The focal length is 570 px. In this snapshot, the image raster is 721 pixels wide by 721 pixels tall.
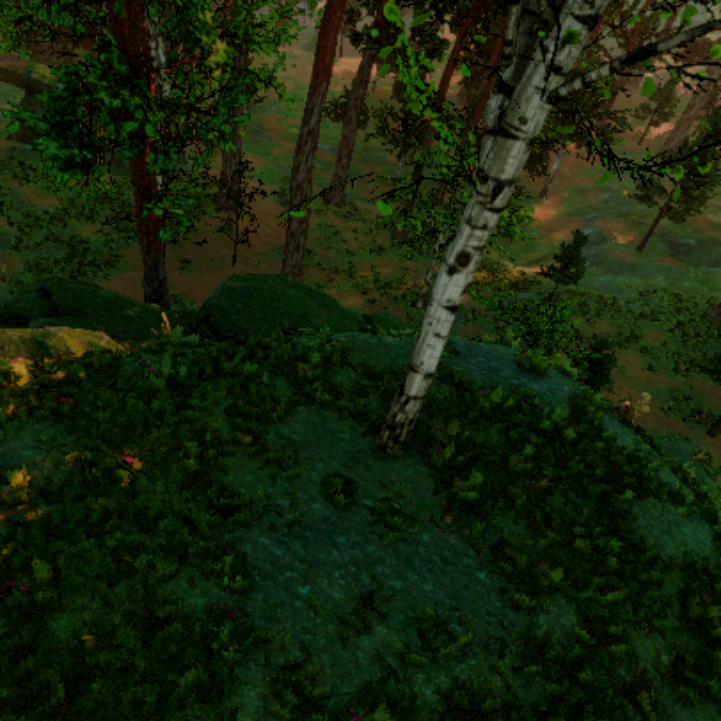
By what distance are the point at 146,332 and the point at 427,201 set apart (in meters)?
15.3

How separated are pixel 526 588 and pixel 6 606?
6.59 metres

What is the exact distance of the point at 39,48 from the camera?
50.5 m

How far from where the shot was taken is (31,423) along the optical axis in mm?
7695

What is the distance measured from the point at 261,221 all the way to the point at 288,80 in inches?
1359

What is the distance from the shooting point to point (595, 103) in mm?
45160

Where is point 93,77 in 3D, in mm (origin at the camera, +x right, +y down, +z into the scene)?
(-3823, -3992, 8047)

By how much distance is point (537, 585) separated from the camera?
799 centimetres

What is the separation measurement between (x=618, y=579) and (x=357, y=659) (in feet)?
14.1

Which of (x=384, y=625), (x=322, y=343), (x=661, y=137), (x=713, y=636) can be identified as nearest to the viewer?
(x=384, y=625)

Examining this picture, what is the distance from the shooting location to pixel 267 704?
222 inches

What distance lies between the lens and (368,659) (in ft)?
21.4

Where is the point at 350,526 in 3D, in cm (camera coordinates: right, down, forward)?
(-16, 233, 777)

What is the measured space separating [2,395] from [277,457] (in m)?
4.23

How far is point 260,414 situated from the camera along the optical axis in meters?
8.75

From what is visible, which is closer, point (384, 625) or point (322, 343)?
point (384, 625)

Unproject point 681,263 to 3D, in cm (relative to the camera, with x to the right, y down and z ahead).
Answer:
(2095, -616, 4104)

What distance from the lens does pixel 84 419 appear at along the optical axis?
7904mm

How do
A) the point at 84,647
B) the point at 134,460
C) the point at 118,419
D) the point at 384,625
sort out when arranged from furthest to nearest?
the point at 118,419, the point at 134,460, the point at 384,625, the point at 84,647

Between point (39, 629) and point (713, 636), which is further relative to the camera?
point (713, 636)

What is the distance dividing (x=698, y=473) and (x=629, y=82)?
5416 centimetres

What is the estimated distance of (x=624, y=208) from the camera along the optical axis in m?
46.6

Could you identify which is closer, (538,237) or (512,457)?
(512,457)
